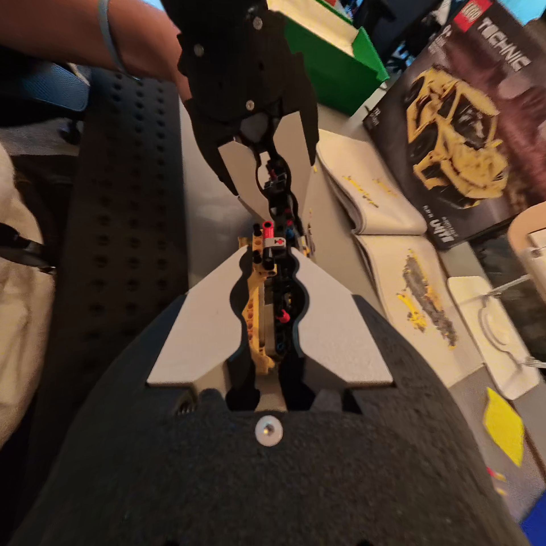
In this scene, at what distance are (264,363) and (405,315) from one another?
312mm

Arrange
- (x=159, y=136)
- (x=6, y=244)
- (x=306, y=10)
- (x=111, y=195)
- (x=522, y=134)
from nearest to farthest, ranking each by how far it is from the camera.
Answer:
(x=6, y=244) → (x=111, y=195) → (x=159, y=136) → (x=522, y=134) → (x=306, y=10)

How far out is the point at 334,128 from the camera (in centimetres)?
52.6

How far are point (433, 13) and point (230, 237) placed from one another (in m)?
2.889

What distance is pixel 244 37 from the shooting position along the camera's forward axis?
0.481 ft

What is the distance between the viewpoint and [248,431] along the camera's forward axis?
50 mm

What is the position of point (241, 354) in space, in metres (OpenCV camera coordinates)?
(-0.010, 0.025, 0.071)

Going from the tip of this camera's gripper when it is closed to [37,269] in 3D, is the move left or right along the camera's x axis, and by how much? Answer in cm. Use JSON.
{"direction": "left", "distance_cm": 20.0}

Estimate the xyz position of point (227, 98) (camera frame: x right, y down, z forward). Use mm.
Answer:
(-32, -122, 160)

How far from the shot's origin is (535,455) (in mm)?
364

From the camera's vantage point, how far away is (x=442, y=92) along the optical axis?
0.452 m

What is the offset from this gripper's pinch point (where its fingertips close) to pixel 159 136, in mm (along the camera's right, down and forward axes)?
(-137, -151, 126)

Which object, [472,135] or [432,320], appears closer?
[432,320]

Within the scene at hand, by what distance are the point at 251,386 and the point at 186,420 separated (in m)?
0.188

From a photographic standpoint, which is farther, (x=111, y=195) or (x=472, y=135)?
(x=472, y=135)

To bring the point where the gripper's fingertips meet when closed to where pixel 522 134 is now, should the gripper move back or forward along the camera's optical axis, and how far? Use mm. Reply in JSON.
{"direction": "forward", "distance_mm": 224}

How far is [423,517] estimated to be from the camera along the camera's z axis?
0.039 m

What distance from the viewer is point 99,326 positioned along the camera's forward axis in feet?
0.589

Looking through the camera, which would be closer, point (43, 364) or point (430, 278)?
point (43, 364)

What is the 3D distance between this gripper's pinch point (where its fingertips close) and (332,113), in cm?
56.0

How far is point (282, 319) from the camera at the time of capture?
154 mm

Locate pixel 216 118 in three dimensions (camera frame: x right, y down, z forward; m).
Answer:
(-0.041, -0.112, 0.166)

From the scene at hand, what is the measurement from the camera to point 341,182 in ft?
1.349

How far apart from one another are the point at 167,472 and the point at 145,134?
33.1 centimetres

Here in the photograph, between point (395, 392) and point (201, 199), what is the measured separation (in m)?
0.292

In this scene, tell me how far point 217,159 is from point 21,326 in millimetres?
203

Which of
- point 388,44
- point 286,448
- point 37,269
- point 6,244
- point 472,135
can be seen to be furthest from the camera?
point 388,44
